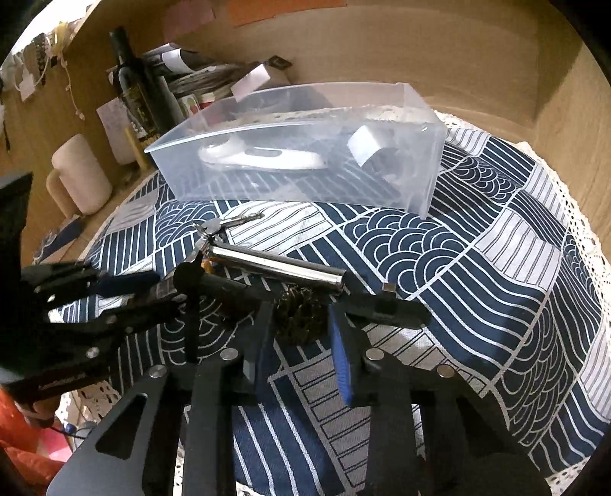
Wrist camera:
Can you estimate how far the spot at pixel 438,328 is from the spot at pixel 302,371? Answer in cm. roughly 7.7 centimetres
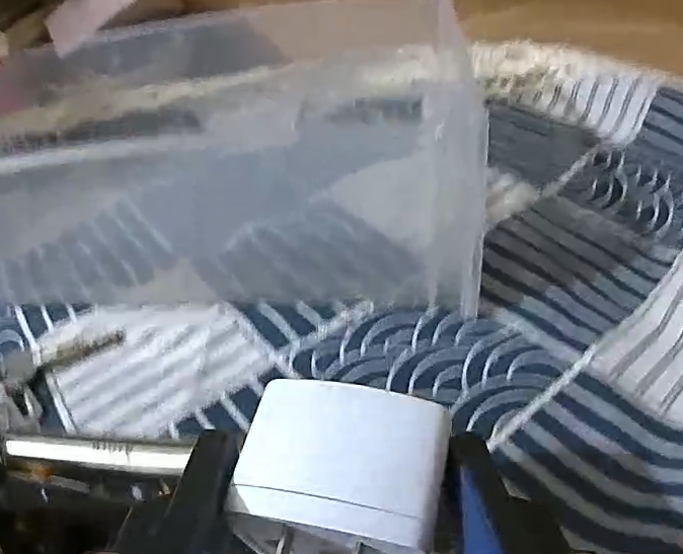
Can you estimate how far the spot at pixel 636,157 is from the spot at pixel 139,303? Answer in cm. roughly 24.4 centimetres
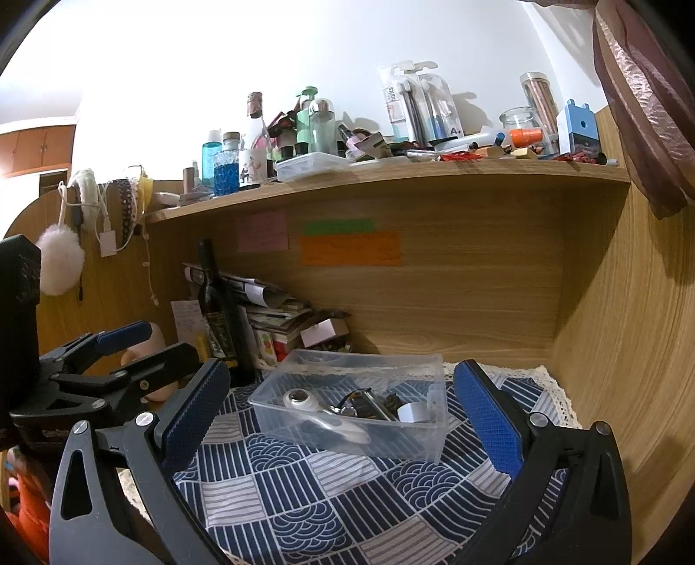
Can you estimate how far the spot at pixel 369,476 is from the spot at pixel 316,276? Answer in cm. roughly 39.3 centimetres
